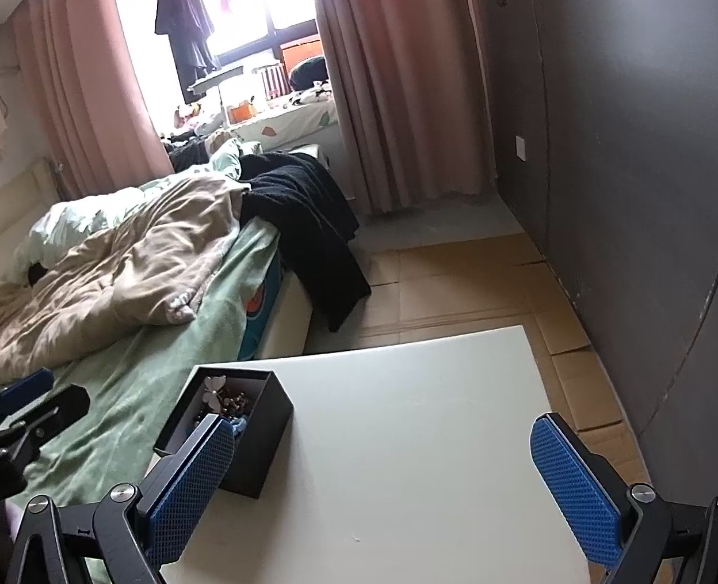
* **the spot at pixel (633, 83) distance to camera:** 41.6 cm.
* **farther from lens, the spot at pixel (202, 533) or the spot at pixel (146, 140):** The spot at pixel (146, 140).
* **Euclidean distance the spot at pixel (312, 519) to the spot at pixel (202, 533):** 11.6 cm.
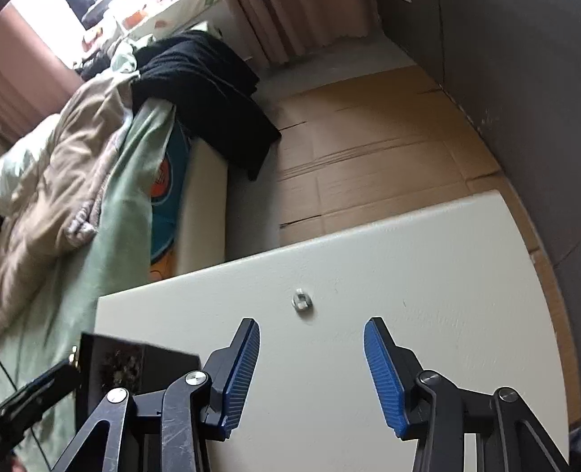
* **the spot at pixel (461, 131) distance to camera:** 72.1 cm.
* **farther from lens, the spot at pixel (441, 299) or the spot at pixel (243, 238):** The spot at pixel (243, 238).
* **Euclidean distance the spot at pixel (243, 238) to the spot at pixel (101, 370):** 65.9 cm.
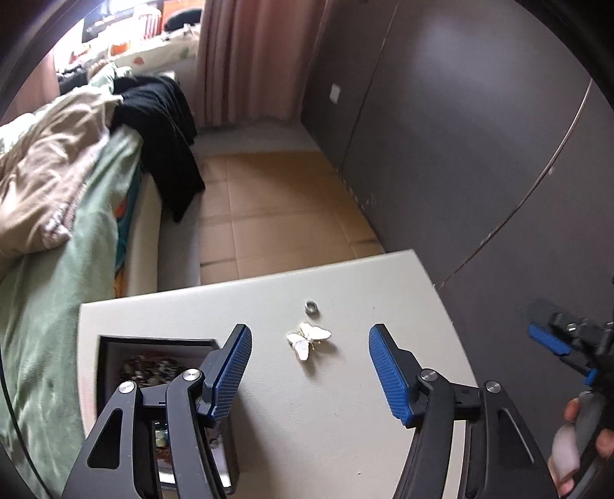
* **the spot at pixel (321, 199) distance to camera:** 101.1 cm.
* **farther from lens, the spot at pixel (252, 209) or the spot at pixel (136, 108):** The spot at pixel (252, 209).
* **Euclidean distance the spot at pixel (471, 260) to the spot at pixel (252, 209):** 79.8 cm.
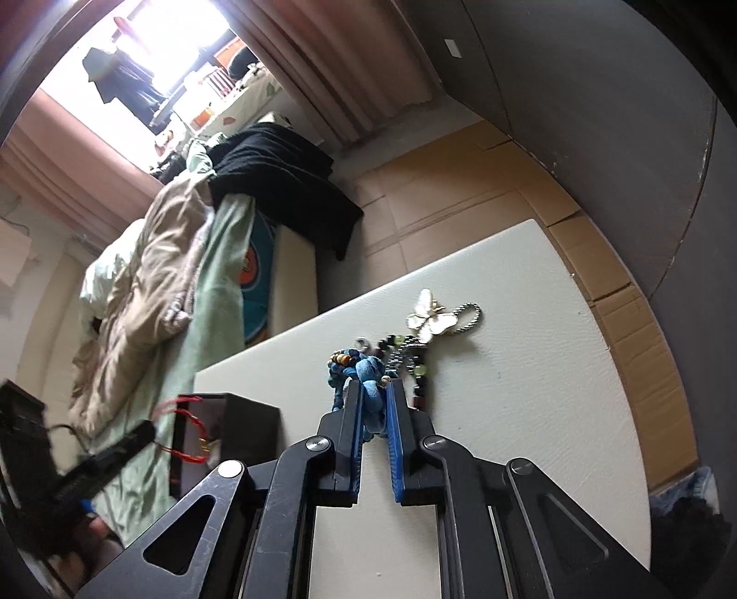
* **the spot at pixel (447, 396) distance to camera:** 17.2 cm.
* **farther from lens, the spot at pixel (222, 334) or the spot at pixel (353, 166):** The spot at pixel (353, 166).
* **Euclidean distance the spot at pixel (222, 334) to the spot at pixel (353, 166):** 114.2 cm.
